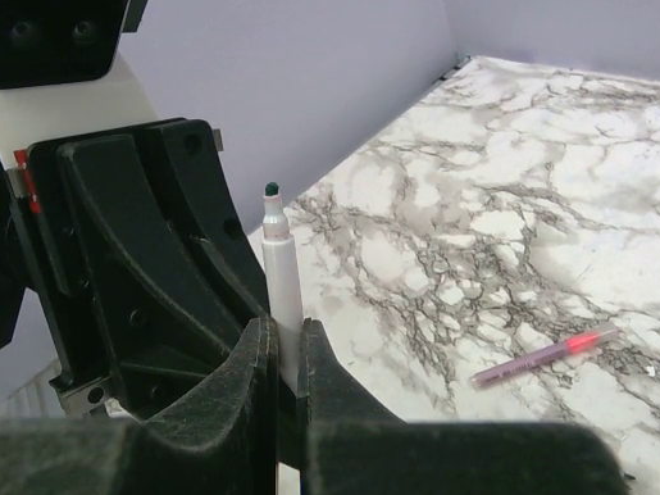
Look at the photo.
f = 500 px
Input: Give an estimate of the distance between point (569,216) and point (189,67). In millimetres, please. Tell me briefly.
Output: About 453 millimeters apart.
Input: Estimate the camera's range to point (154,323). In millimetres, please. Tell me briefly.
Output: 173 millimeters from the camera.
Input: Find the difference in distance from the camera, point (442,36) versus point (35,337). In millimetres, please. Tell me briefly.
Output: Just about 166 millimeters.
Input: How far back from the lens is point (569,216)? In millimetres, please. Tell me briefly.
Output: Looks like 500 millimeters.
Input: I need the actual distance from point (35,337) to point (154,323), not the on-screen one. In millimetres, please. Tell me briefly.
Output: Straight line: 569 millimeters.
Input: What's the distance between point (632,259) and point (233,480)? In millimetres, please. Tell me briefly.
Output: Roughly 466 millimeters in a straight line.
